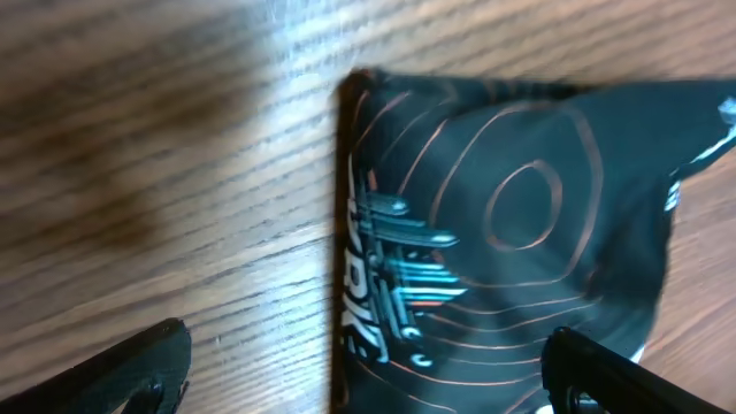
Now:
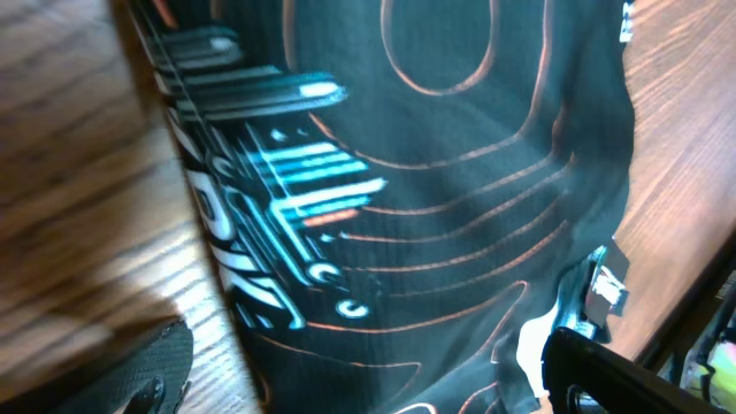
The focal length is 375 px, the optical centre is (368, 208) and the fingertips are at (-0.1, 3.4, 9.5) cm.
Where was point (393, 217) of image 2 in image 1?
[464, 311]
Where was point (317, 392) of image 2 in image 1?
[378, 407]
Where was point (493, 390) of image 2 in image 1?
out of view
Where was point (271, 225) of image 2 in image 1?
[391, 299]
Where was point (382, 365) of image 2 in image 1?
[429, 403]
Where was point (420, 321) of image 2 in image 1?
[463, 381]
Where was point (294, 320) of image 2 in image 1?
[381, 356]
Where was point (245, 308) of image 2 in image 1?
[353, 340]
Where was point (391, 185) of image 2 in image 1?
[467, 293]
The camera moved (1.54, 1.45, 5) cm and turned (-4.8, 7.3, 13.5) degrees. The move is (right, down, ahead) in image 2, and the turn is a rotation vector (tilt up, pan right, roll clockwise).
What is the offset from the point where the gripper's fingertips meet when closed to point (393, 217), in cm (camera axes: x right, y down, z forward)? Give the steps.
Match in image 1: (464, 311)
Lens distortion: small
With the camera's turn undone = (464, 311) rotated by (4.8, -7.3, -13.5) degrees = (430, 257)
Parallax in y = 257 − 217 = 40 px
Pixels from centre = 257 − 208 = 49 px
Depth = (focal length × move down − pixels from centre × move ahead) ÷ parallax = (375 × 1.45 − 49 × 5) ÷ 40 = (543.75 − 245) ÷ 40 = 298.75 ÷ 40 = 7.5 cm
Right of the camera = (x − centre x) × depth ÷ focal length = (393 − 368) × 7.5 ÷ 375 = 0.5 cm
Down from the camera = (y − centre y) × depth ÷ focal length = (217 − 208) × 7.5 ÷ 375 = 0.2 cm
Offset = (right, down, depth) − fingertips = (0.5, 0.2, 7.5) − (-0.1, 3.4, 9.5) = (0.6, -3.2, -2.0) cm
Would closing now pinch that exact spot? no
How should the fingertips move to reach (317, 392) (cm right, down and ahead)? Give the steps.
Match in image 1: (378, 407)
Lens distortion: small
With the camera's turn undone = (378, 407) rotated by (4.8, -7.3, -13.5) degrees = (372, 366)
Parallax in x = 372 − 317 = 55 px
Pixels from centre = 372 − 368 = 4 px
Depth = (focal length × move right − pixels from centre × move ahead) ÷ parallax = (375 × 1.54 − 4 × 5) ÷ 55 = (577.5 − 20) ÷ 55 = 557.5 ÷ 55 = 10.1 cm
Right of the camera = (x − centre x) × depth ÷ focal length = (317 − 368) × 10.1 ÷ 375 = -1.4 cm
Down from the camera = (y − centre y) × depth ÷ focal length = (392 − 208) × 10.1 ÷ 375 = 5.0 cm
Offset = (right, down, depth) − fingertips = (-1.4, 5.0, 10.1) − (-0.1, 3.4, 9.5) = (-1.3, 1.6, 0.6) cm
Would closing now pinch that exact spot? maybe
